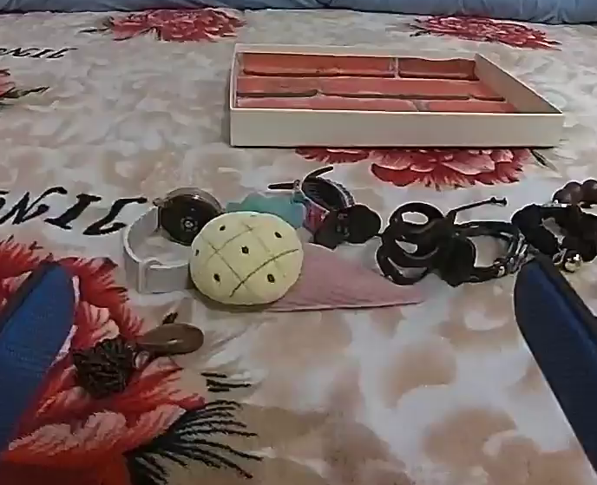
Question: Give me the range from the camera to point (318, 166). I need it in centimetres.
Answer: 44.9 centimetres from the camera.

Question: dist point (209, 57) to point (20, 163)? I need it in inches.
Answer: Best guess: 14.2 inches.

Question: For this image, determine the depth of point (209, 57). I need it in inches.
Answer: Looks like 27.5 inches.

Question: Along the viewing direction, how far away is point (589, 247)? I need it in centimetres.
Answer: 32.0 centimetres.

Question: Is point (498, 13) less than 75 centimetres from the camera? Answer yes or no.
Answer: no

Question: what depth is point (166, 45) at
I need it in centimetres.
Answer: Maybe 74.4 centimetres.

